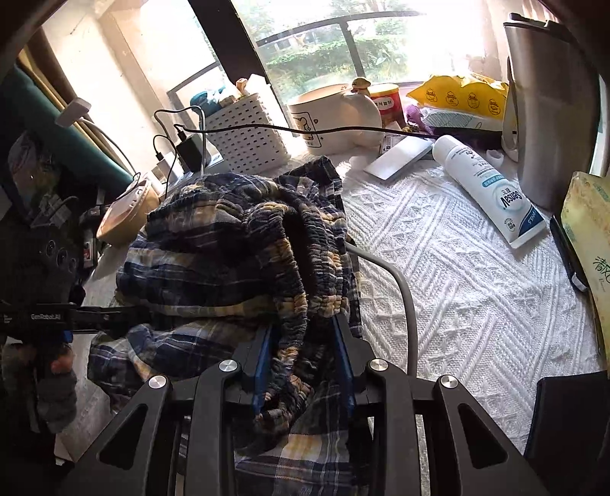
Q1. depth of the white tube at pixel (x=491, y=190)
A1. Around 130 millimeters.

Q2. Give me the range from the camera to the large cream mug at pixel (x=335, y=118).
A2. Around 247 millimeters.

Q3. Depth check: which is nearer the camera, the spot at pixel (x=250, y=288) or the white perforated basket at pixel (x=247, y=140)?
A3. The spot at pixel (x=250, y=288).

Q4. how far away is the white perforated basket at pixel (x=247, y=140) from the large cream mug at pixel (x=335, y=118)
A4. Around 126 millimeters.

